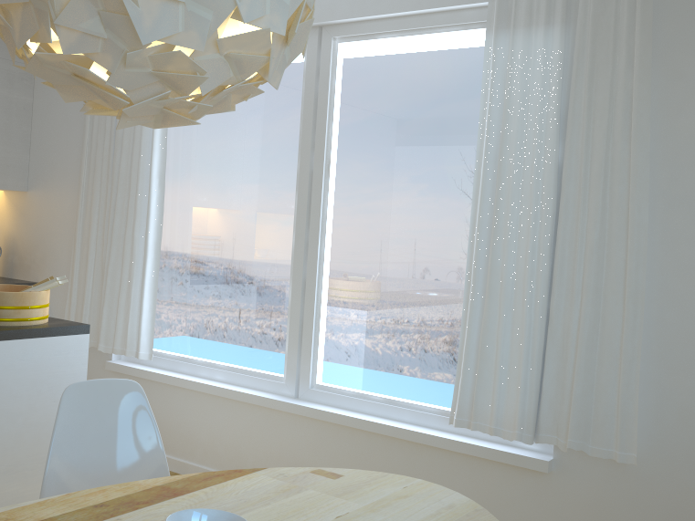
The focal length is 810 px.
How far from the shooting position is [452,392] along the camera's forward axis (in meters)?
3.73

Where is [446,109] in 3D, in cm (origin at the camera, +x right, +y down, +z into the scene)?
(46, -70, 375)

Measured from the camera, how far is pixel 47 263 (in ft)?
17.2

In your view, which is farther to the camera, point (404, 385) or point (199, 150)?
point (199, 150)

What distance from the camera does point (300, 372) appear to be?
13.6 ft

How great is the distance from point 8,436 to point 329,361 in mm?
1580

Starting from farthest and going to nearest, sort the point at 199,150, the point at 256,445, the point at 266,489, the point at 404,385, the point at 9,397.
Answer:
the point at 199,150 > the point at 256,445 > the point at 404,385 > the point at 9,397 > the point at 266,489

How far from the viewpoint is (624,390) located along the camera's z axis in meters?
3.14

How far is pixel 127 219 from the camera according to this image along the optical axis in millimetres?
4660

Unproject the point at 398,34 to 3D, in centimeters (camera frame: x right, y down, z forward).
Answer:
(25, -109, 387)

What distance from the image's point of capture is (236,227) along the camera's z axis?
445cm

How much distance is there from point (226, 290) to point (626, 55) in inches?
94.4

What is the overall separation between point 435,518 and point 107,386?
114 cm

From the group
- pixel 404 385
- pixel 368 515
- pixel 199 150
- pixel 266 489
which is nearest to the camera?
pixel 368 515

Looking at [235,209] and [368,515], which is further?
[235,209]

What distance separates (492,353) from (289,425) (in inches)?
48.4

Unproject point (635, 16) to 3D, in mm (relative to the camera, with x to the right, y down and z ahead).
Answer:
(1109, -942, 3151)

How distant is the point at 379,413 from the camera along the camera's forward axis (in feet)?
12.8

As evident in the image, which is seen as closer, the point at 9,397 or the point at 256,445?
the point at 9,397

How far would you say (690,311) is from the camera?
309cm

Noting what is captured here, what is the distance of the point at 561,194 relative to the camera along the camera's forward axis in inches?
129

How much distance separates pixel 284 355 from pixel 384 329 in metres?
0.63

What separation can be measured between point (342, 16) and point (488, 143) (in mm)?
1063
